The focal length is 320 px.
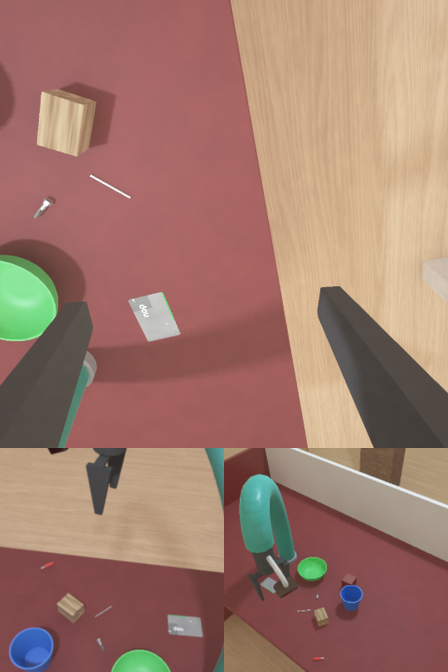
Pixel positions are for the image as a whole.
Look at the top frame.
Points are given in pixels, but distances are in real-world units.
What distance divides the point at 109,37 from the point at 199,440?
68.1 centimetres

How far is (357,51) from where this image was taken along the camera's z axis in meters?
1.124

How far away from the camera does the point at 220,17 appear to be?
0.316m

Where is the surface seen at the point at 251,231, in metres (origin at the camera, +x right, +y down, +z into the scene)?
(0.035, 0.010, 0.422)

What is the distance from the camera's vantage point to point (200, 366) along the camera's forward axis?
528 mm

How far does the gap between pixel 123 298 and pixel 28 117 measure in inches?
10.42

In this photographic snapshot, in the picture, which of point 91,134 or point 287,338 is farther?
point 287,338

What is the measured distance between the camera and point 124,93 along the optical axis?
1.112 feet

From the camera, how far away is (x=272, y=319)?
0.490 meters

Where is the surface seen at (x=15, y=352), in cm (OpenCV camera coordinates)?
(-33.5, 20.6, 49.1)

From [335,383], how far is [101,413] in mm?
1656

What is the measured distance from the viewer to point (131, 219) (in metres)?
0.404

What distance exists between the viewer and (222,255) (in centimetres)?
43.6

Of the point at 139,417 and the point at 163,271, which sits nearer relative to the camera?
the point at 163,271

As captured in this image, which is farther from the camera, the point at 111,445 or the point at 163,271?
the point at 111,445

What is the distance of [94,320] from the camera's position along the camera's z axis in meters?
0.472

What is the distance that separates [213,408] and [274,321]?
0.734ft
